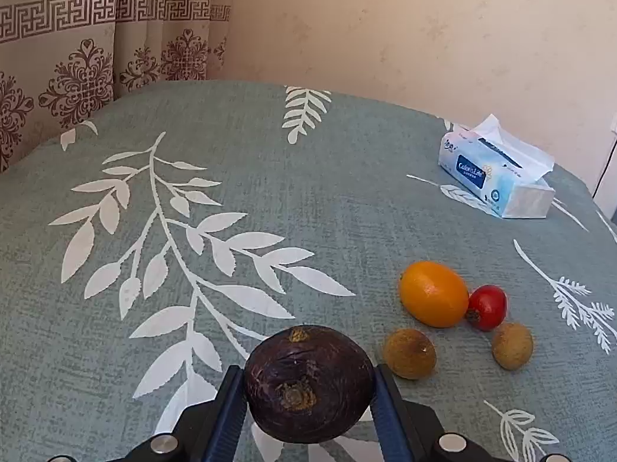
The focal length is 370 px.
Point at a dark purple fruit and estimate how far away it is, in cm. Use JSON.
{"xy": [310, 385], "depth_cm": 10.6}
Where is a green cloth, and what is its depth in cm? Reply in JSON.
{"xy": [16, 364], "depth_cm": 13.4}
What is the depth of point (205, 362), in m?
0.168
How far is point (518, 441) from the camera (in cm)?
15.9
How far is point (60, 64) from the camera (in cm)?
33.6
